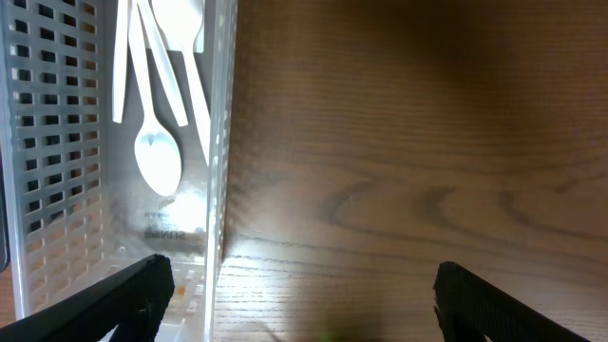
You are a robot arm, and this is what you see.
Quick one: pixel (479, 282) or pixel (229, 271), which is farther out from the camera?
Pixel (229, 271)
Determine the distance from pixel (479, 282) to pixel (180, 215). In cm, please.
Roughly 25.1 centimeters
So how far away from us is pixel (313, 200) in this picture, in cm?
Roughly 28.3 centimeters
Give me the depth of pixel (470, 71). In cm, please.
Roughly 26.6 centimeters
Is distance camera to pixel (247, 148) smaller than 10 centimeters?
No
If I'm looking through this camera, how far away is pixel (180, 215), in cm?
Roughly 27.6 centimeters
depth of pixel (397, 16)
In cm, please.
Roughly 25.5 centimeters
